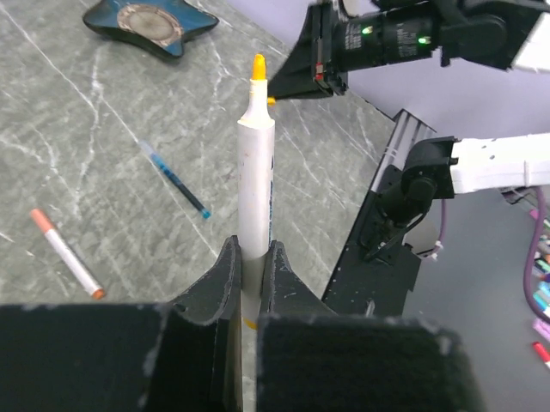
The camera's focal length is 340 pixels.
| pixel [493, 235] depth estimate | 65.2 centimeters. |
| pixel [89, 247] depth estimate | 37.7 centimeters. |
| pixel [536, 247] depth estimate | 66.8 centimeters. |
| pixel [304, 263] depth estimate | 47.0 centimeters. |
